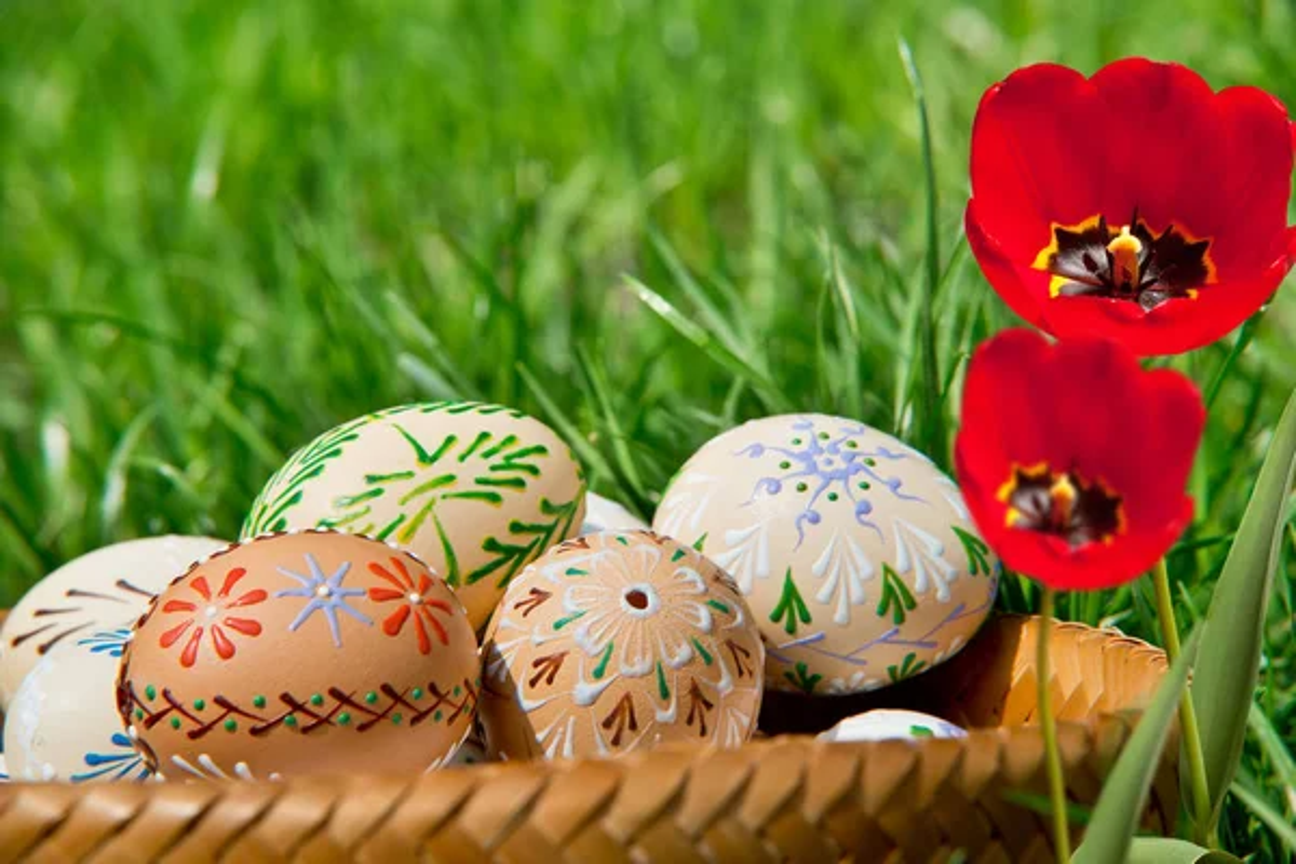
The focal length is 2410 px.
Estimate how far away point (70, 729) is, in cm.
41.2
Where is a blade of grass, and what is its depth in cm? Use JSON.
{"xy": [934, 277], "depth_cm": 49.9}
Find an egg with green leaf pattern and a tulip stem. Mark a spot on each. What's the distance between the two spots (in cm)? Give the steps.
Egg with green leaf pattern: pixel (437, 489), depth ~ 43.0 cm
Tulip stem: pixel (1184, 713), depth ~ 36.7 cm
Gap in the image plane ~ 12.4 cm
Depth gap = 43.0 - 36.7 = 6.3 cm
Total distance = sqrt(gap in the image plane**2 + depth gap**2) = sqrt(12.4**2 + 6.3**2) = 13.9 cm
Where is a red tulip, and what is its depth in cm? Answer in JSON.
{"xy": [1076, 459], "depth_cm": 34.5}
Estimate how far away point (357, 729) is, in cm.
38.3
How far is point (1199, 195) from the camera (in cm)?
38.4
